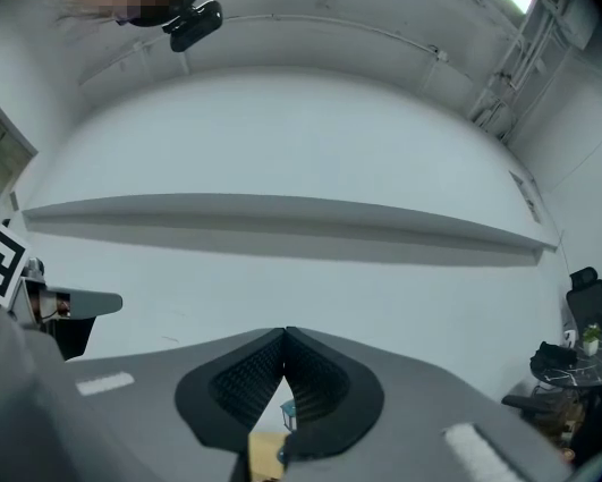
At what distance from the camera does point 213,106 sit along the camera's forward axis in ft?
2.579

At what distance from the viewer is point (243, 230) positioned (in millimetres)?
645

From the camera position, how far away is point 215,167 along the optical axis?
0.568 m

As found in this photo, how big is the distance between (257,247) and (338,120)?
0.751 metres

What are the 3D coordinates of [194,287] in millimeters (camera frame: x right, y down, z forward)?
(-381, 168, 537)

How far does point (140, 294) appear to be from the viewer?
1.611 feet

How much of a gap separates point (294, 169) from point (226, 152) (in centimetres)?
29.1

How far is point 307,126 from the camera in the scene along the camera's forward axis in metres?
0.725

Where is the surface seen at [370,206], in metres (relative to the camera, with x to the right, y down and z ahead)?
(0.240, -0.117, 0.575)

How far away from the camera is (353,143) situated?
699 millimetres

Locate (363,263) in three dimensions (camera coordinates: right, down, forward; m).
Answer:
(0.240, 0.086, 0.644)

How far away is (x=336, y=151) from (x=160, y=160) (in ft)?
2.500

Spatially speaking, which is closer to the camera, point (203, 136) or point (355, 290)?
point (355, 290)

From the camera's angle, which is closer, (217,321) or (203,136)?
(217,321)

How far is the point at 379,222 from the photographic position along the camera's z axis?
674 mm

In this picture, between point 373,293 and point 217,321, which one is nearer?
point 217,321

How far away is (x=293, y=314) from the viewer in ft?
1.784

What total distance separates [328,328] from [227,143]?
817 millimetres

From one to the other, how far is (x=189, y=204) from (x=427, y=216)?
91.9cm

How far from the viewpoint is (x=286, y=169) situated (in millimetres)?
587

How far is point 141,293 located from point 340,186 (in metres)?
0.858
